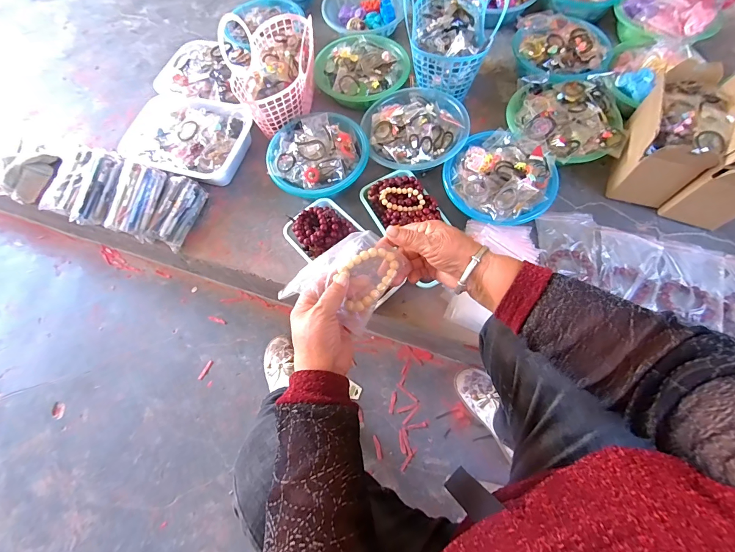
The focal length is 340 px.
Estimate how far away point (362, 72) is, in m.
0.84
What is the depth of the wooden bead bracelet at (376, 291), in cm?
39.9
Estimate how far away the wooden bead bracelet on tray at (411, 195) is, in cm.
68.7
